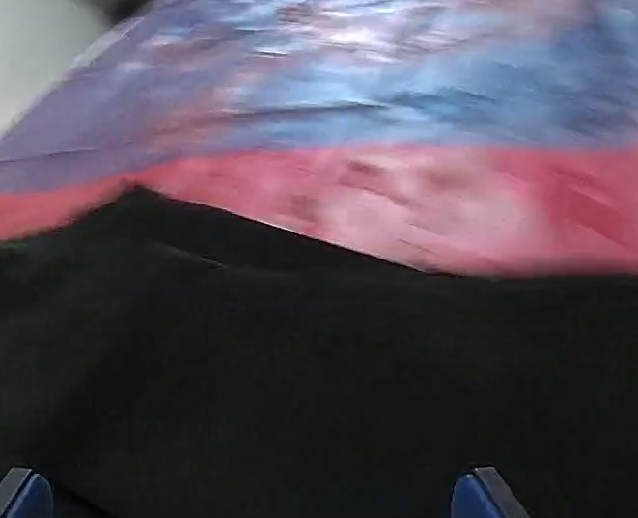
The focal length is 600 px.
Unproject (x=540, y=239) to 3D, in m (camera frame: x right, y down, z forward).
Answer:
(0.105, -0.011, 0.269)

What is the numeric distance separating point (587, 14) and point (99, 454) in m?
0.477

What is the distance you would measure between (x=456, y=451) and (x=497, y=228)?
0.414 feet

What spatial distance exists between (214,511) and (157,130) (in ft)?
1.286

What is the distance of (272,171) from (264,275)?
0.364 ft

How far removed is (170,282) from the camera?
315 mm

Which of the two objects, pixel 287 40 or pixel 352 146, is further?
pixel 287 40

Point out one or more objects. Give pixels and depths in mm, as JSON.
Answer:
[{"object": "bed", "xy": [578, 78], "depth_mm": 361}]

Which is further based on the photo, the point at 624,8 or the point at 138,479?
the point at 624,8

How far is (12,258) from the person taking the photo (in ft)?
1.351

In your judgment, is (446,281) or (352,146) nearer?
(446,281)

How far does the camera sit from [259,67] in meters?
0.550

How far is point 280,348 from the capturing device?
256 mm

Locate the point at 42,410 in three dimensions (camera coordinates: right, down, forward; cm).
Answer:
(-14.1, 7.7, 27.5)

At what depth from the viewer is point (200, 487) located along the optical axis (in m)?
0.214

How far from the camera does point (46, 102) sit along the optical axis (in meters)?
0.784

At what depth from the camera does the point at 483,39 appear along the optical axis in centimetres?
44.6

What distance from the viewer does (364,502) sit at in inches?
7.53
